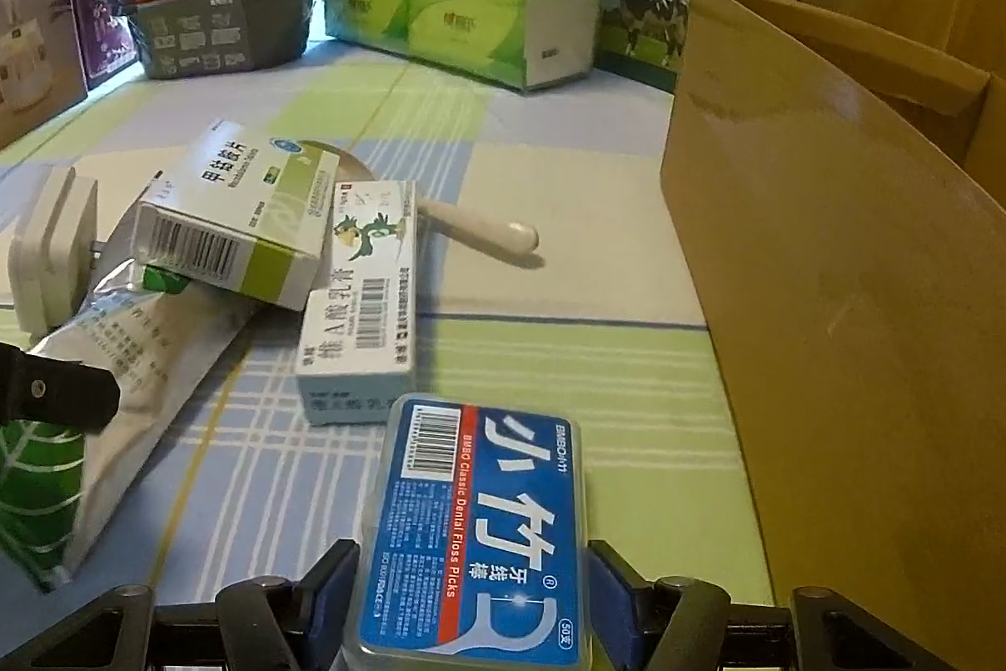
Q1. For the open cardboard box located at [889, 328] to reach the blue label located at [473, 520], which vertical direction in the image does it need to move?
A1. Down

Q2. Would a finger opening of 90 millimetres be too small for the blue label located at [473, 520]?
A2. Nope

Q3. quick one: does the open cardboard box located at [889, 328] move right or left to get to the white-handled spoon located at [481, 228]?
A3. Left

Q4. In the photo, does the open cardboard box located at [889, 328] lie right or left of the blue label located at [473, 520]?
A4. Right

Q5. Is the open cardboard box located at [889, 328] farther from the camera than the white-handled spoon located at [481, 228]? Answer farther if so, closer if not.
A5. Closer

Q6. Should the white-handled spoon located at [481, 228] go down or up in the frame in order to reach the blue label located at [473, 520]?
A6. Down

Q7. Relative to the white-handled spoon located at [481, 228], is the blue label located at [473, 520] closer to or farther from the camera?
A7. Closer

